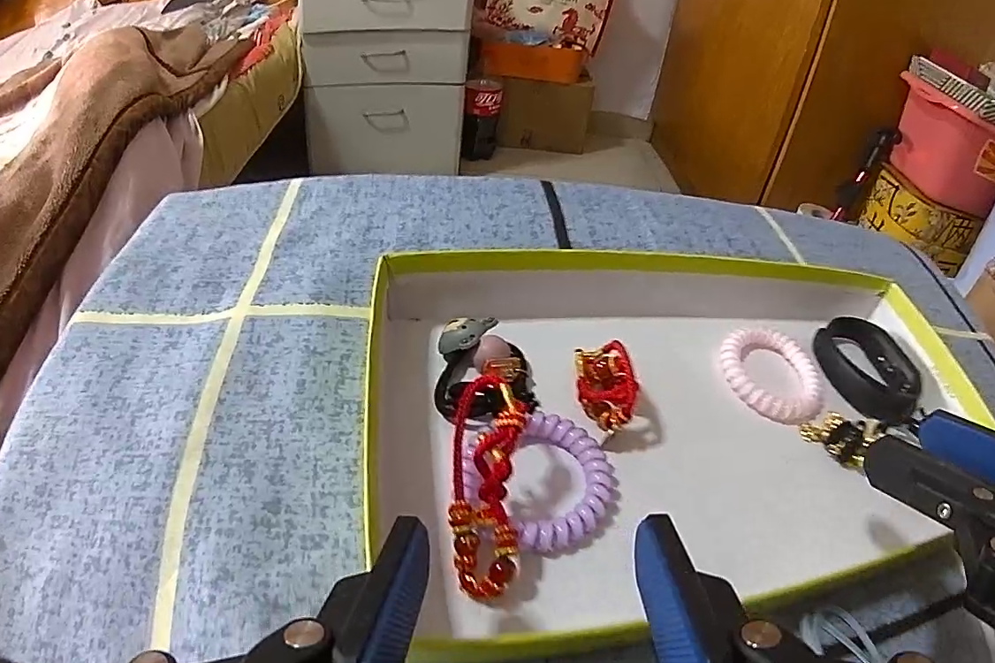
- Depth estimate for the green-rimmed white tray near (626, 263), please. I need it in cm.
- Around 22.8 cm.
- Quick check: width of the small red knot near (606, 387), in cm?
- Around 2.3 cm.
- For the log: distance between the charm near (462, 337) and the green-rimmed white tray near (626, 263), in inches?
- Around 3.1 in.
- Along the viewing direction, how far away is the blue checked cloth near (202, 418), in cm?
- Around 17.7 cm.
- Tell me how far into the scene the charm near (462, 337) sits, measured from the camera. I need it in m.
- Around 0.205 m.
